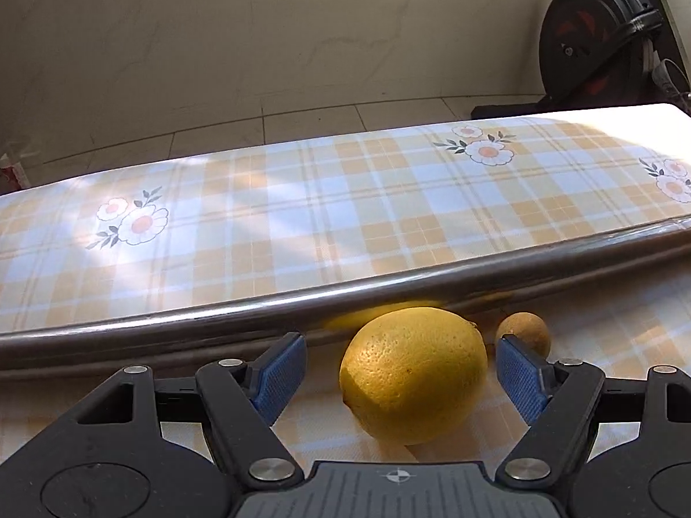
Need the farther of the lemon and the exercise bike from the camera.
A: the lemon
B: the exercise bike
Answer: B
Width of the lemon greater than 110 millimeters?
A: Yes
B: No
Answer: B
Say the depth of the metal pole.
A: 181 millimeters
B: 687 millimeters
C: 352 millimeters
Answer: A
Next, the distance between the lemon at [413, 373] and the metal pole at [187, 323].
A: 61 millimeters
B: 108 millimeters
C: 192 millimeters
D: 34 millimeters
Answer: B
